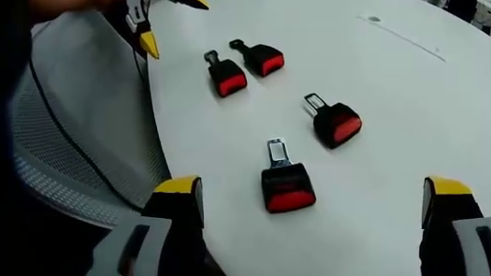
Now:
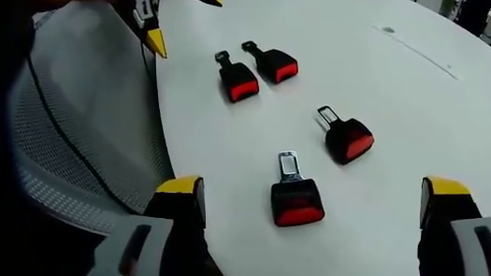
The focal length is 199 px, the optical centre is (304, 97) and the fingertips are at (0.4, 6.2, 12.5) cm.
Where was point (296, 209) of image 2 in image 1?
[286, 193]
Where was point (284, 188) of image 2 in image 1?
[274, 173]
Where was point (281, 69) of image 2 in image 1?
[268, 62]
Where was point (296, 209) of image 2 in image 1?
[287, 193]
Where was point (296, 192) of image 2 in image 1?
[286, 176]
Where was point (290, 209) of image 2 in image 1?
[280, 193]
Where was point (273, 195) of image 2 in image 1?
[263, 180]
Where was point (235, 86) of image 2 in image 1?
[223, 82]
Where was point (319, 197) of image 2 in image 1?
[309, 181]
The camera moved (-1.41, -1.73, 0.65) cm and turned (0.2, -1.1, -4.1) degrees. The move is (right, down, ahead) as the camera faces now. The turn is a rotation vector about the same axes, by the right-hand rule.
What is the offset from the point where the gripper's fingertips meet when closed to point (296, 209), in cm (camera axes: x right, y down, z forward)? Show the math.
In image 1: (286, 193)
Lens distortion: too large to triangulate
Estimated depth: about 18.2 cm
Right of the camera: about -0.9 cm
Down from the camera: about 11.5 cm
From the fingertips = (right, down, depth) - fingertips = (-0.9, 11.5, 18.2) - (0.4, 6.2, 12.5) = (-1.3, 5.3, 5.7) cm
Would closing now pinch that exact spot? no
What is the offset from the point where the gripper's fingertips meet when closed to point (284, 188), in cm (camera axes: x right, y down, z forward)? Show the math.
In image 1: (274, 173)
Lens distortion: too large to triangulate
Estimated depth: about 20.1 cm
Right of the camera: about -2.2 cm
Down from the camera: about 10.0 cm
From the fingertips = (right, down, depth) - fingertips = (-2.2, 10.0, 20.1) - (0.4, 6.2, 12.5) = (-2.6, 3.8, 7.6) cm
Would closing now pinch that exact spot? no
